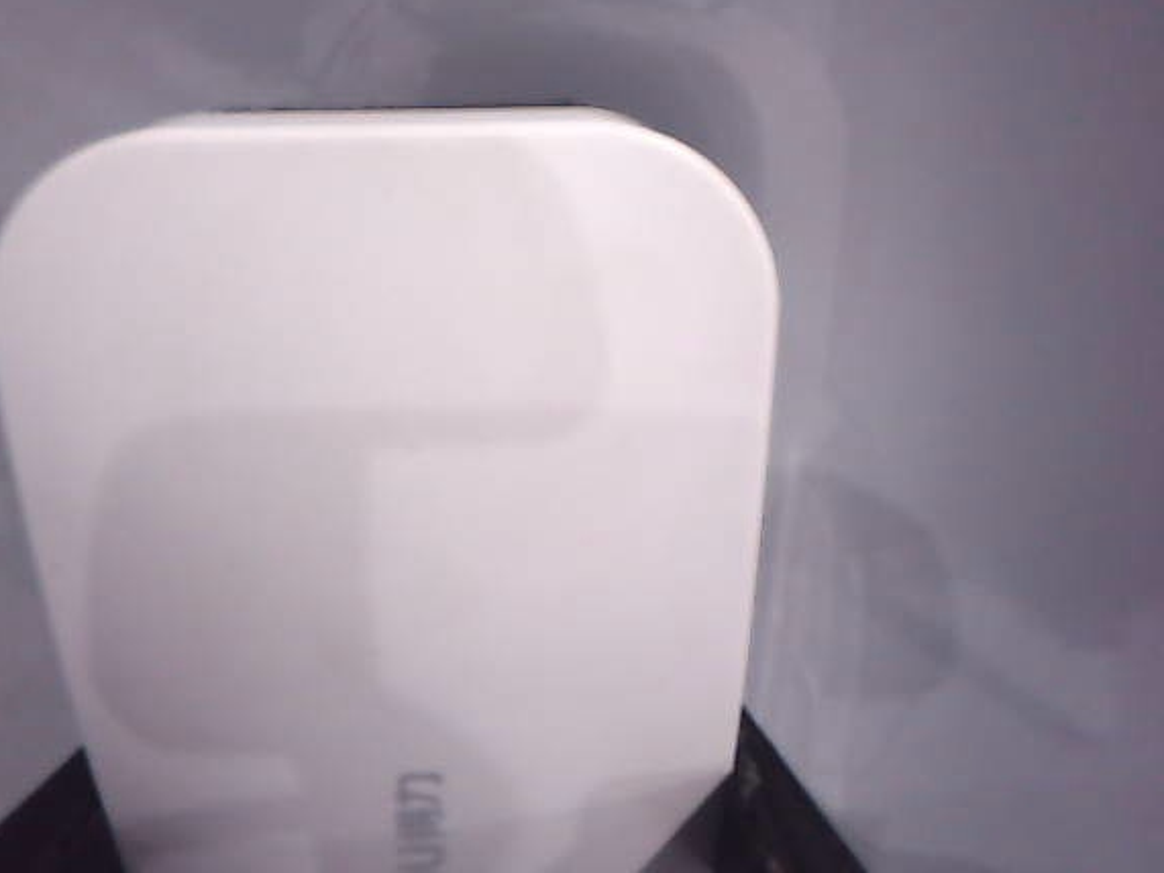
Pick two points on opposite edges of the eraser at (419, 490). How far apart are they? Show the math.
Physical size: about 6.0 cm
Endpoints: (17, 490), (763, 490)
Size in the image = 763 - 17 = 746 px
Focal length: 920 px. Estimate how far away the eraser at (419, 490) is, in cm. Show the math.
Depth = focal length * physical size / size in the image = 920 * 6.0 / 746 = 7.4 cm
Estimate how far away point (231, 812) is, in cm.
8.6
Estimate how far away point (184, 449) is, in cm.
7.4
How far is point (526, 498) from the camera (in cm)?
7.8
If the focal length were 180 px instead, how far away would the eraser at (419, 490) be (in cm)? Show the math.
Depth = focal length * physical size / size in the image = 180 * 6.0 / 746 = 1.4 cm
